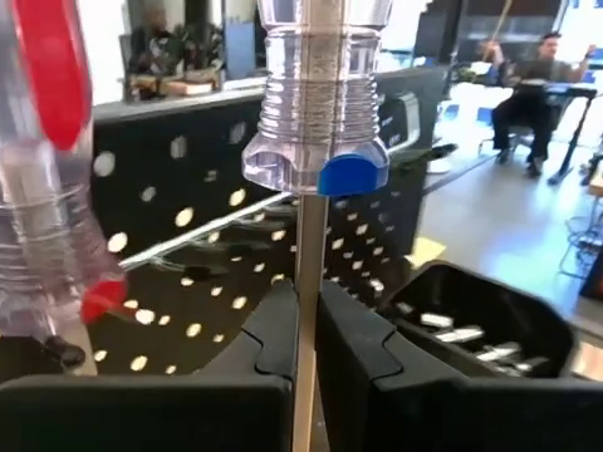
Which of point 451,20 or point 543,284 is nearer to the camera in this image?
point 543,284

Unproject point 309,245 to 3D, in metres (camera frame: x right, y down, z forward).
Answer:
(0.002, 0.005, 0.095)

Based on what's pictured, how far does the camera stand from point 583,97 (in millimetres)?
3609

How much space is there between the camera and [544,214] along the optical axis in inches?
125.45

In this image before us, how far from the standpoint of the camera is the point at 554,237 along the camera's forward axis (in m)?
2.849

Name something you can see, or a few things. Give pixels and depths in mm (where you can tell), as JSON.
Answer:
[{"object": "handle", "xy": [318, 101], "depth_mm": 84}, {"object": "red-handled screwdriver", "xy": [37, 165]}]

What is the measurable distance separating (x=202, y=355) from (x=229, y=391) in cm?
30.4

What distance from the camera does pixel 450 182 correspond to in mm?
3724

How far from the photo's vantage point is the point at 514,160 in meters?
4.060

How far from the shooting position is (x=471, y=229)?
294.2cm

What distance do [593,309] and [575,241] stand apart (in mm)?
758

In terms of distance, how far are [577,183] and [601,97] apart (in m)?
0.719

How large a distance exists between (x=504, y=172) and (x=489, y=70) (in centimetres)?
93.4

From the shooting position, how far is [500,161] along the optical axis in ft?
13.653

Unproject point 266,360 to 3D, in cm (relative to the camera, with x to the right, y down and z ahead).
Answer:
(-0.6, 2.1, 6.4)

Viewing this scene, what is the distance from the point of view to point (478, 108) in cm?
394.6

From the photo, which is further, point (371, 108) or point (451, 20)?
point (451, 20)

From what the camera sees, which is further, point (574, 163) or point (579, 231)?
point (574, 163)
